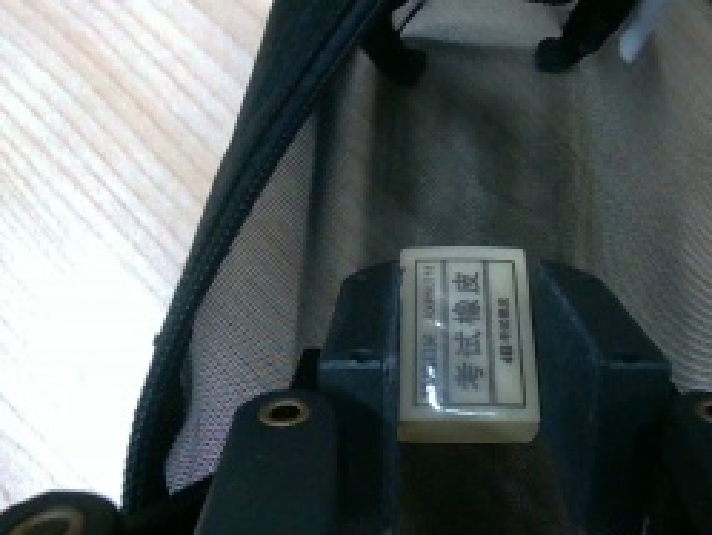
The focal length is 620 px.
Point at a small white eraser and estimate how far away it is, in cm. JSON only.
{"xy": [467, 404], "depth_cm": 9.4}
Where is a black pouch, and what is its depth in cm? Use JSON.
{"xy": [664, 167], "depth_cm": 15.8}
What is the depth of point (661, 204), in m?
0.15
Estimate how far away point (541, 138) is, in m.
0.16
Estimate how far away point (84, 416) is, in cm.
14.4
